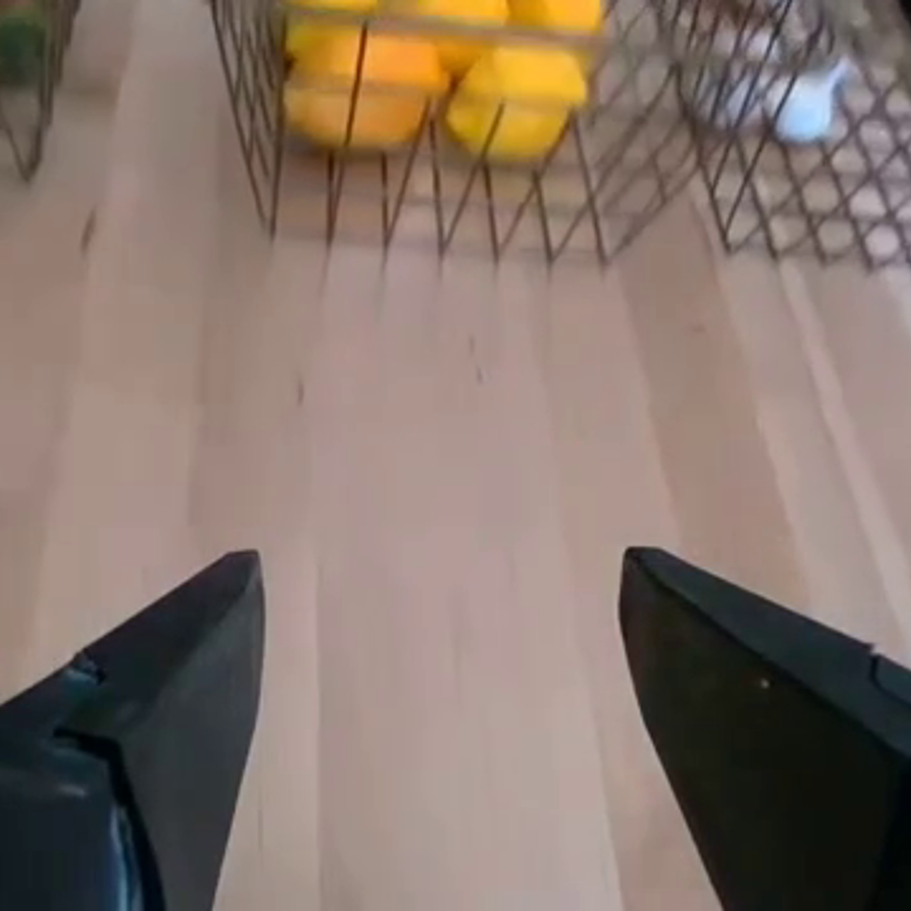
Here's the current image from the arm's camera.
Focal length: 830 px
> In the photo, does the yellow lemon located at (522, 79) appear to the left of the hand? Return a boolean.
False
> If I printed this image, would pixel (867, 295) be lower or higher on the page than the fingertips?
Higher.
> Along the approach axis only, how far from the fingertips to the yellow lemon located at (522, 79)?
32.3cm.
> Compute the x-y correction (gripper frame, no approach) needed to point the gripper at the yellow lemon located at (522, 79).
Right 6.6cm, up 8.4cm.
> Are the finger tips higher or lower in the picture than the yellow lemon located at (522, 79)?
Lower.
